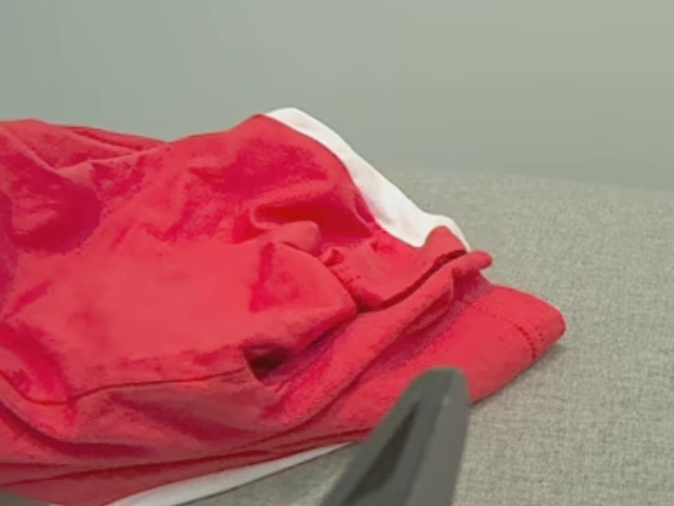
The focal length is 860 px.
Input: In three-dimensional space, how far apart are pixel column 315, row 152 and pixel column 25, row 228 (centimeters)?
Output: Around 10.1cm.
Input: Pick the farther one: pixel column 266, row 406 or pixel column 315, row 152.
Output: Pixel column 315, row 152.
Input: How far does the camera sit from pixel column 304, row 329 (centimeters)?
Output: Around 25.6cm.
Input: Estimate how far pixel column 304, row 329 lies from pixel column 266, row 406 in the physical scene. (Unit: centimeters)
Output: Around 2.7cm.
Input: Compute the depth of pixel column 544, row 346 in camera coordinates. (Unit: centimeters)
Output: Around 28.3cm.
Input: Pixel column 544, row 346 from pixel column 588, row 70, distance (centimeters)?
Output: Around 48.2cm.
